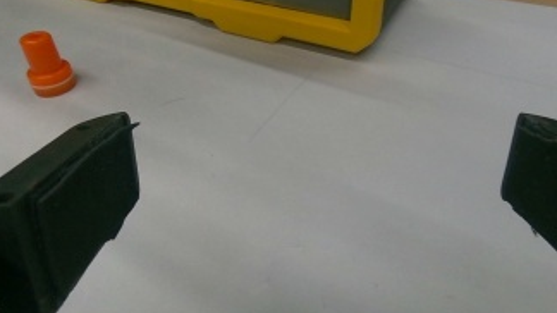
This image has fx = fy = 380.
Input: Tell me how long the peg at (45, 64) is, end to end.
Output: 4.0 cm
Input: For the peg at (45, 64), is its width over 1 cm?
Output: Yes
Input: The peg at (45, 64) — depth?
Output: 23.2 cm
